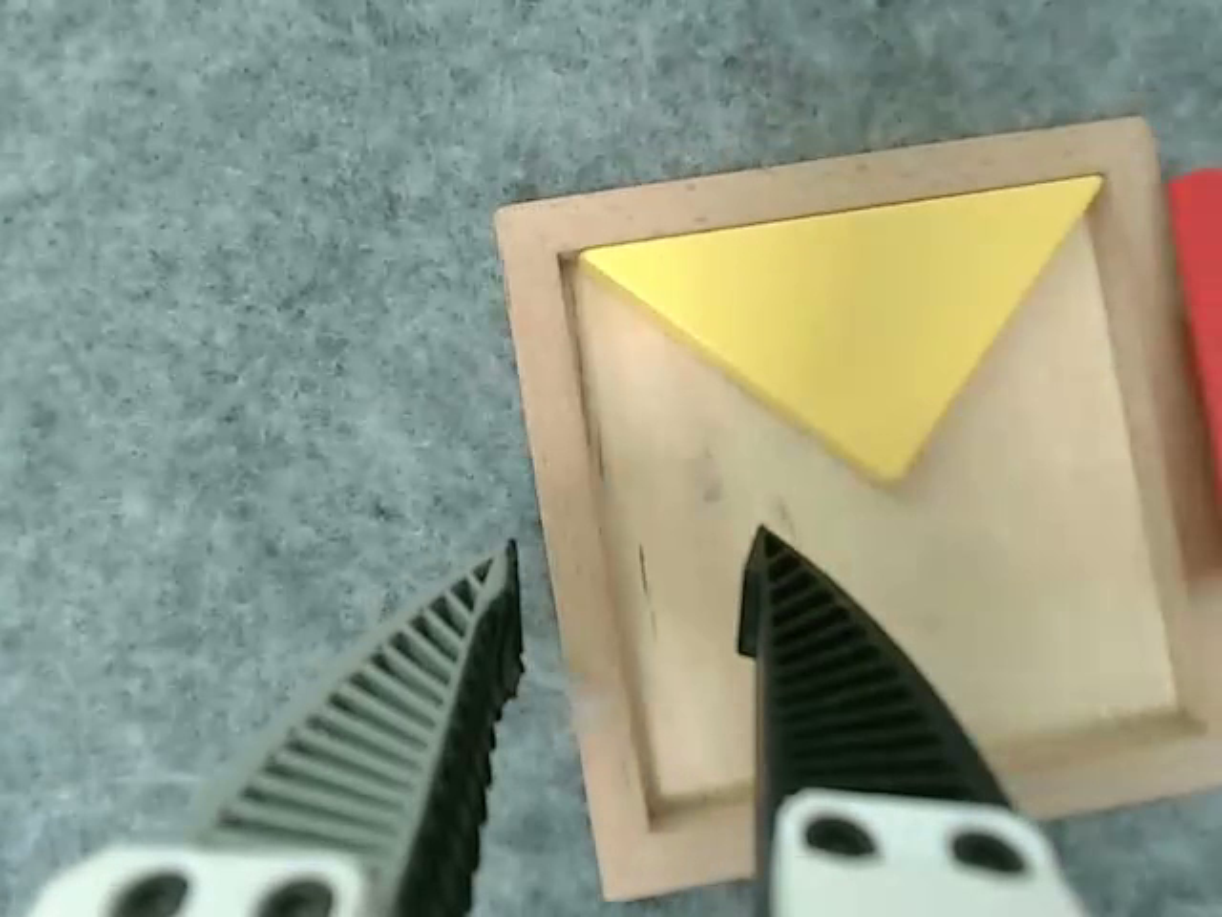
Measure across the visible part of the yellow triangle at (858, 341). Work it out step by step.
Physical size ≈ 4.8 cm
Edge pixels: (840, 213), (878, 478)
Size in pixels = √((878 − 840)² + (478 − 213)²) = 268 px
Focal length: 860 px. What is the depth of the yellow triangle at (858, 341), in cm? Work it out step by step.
Depth = focal length × physical size ÷ size in pixels = 860 × 4.8 ÷ 268 = 15.4 cm
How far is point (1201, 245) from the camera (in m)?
0.152
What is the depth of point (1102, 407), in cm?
16.2
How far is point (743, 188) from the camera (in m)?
0.155
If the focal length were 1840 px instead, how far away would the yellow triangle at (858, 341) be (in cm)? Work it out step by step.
Depth = focal length × physical size ÷ size in pixels = 1840 × 4.8 ÷ 268 = 33.0 cm
